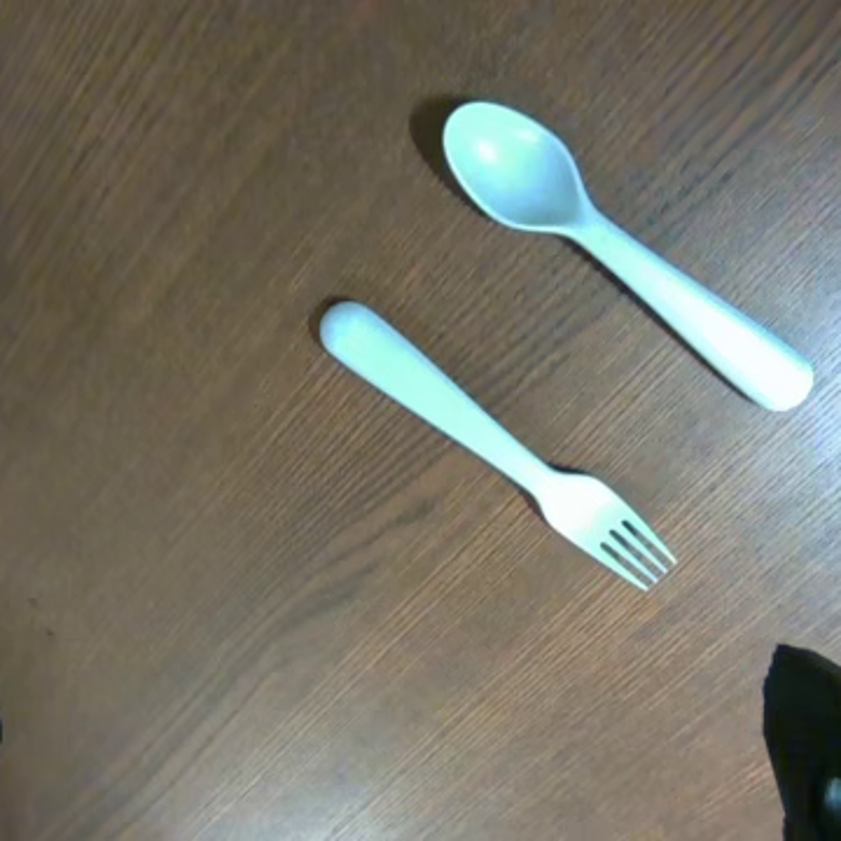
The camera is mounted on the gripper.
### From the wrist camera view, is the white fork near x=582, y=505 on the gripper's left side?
No.

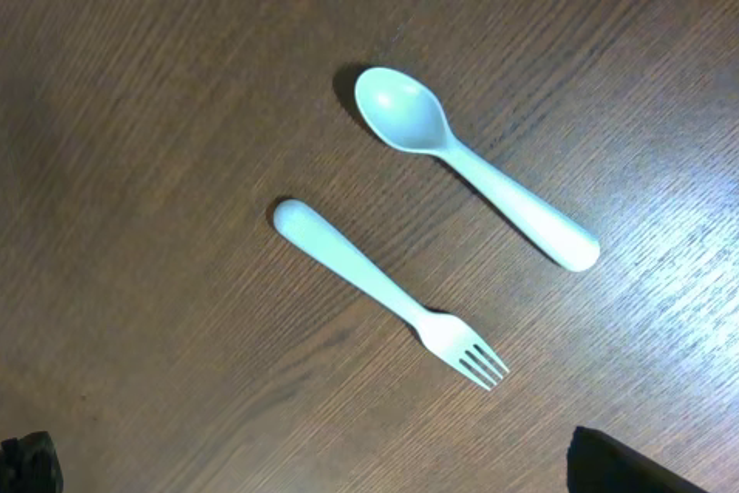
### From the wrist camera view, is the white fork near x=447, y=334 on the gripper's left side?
No.

